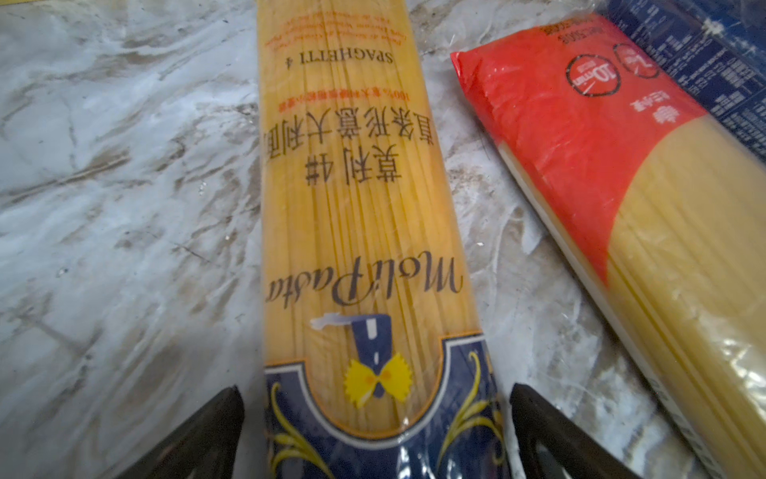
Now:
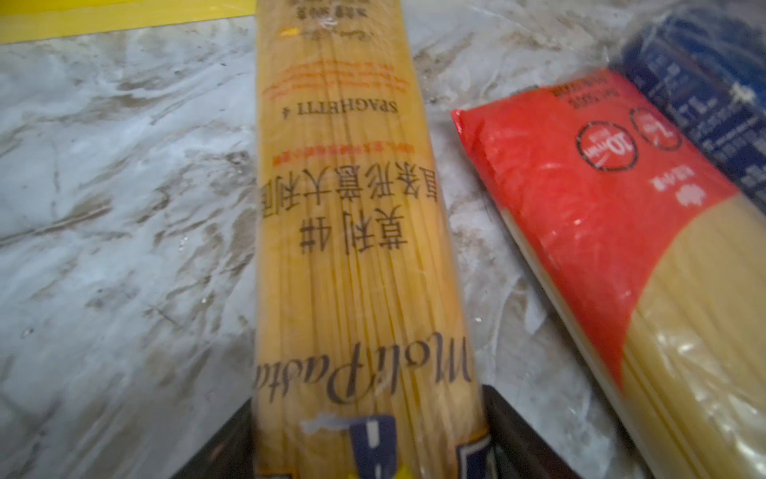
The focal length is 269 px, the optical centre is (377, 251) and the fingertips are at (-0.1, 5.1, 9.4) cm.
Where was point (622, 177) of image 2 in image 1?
[606, 101]
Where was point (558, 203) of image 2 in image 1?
[550, 127]
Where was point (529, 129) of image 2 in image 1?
[523, 64]
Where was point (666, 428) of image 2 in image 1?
[643, 311]
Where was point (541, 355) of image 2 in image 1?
[537, 271]
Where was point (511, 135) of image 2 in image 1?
[507, 70]
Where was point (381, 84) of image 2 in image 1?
[377, 36]
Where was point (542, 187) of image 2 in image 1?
[536, 114]
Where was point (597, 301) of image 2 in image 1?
[584, 210]
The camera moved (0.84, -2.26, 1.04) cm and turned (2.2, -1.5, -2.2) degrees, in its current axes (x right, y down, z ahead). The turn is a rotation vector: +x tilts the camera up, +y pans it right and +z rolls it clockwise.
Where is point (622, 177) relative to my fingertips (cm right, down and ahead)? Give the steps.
Match in image 1: (606, 101)
Lens distortion: small, but non-square pixels can throw off triangulation
Depth by eye ≈ 9.2 cm
Right of the camera = (x − centre x) × depth / focal length = (622 − 377) × 9.2 / 269 = 8.4 cm
Down from the camera = (y − centre y) × depth / focal length = (177 − 251) × 9.2 / 269 = -2.5 cm
Offset = (right, down, depth) − fingertips = (8.4, -2.5, 9.2) − (-0.1, 5.1, 9.4) = (8.5, -7.6, -0.2) cm
Between the fingers? no
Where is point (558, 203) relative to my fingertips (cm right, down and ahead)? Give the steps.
Match in image 1: (550, 127)
Lens distortion: small, but non-square pixels can throw off triangulation
Depth by eye ≈ 9.5 cm
Right of the camera = (x − centre x) × depth / focal length = (558 − 377) × 9.5 / 269 = 6.4 cm
Down from the camera = (y − centre y) × depth / focal length = (203 − 251) × 9.5 / 269 = -1.7 cm
Offset = (right, down, depth) − fingertips = (6.4, -1.7, 9.5) − (-0.1, 5.1, 9.4) = (6.5, -6.8, 0.1) cm
Between the fingers? no
